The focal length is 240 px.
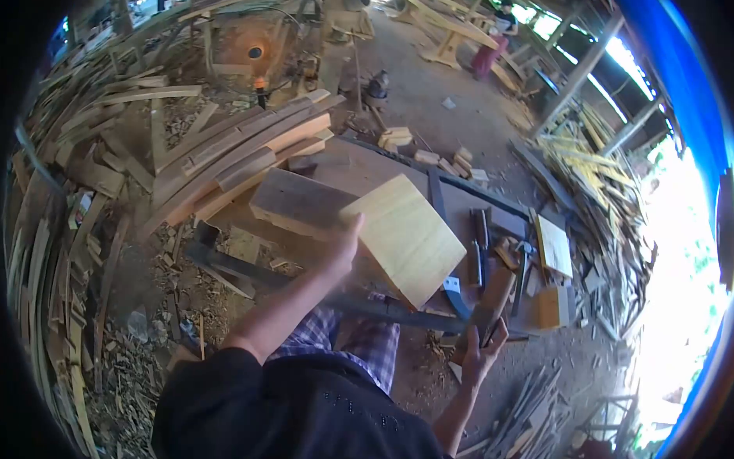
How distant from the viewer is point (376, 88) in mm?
1636

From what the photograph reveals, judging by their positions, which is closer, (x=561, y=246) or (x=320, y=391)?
(x=320, y=391)

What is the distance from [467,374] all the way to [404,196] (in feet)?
1.29

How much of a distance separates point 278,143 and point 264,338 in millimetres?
488

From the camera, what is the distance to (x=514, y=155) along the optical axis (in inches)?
84.69

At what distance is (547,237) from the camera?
72.6cm

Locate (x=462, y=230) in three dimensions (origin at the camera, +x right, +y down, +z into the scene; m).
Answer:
(0.284, 0.003, 0.676)

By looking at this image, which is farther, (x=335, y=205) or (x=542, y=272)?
(x=542, y=272)

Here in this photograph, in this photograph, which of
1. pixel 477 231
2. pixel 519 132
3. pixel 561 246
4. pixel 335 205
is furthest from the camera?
pixel 519 132

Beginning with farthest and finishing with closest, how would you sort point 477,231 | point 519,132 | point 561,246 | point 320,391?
point 519,132 > point 561,246 > point 477,231 > point 320,391

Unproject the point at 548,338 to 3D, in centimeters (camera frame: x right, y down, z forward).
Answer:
(140.1, 84.4, 132.4)

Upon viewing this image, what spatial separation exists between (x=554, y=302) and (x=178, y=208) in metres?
1.17

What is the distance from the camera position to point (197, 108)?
52.89 inches

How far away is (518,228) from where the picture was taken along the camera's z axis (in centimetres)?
72.2

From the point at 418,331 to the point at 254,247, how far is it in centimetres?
97.8

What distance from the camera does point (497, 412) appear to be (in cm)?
102.6

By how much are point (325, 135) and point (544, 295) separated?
0.90 meters

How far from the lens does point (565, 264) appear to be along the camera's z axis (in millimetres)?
719

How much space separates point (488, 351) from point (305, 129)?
28.05 inches

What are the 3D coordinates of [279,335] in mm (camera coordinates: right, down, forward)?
(-138, 167, 335)

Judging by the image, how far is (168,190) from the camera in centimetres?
44.8

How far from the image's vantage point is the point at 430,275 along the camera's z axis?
47.2cm

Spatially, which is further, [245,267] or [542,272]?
[542,272]
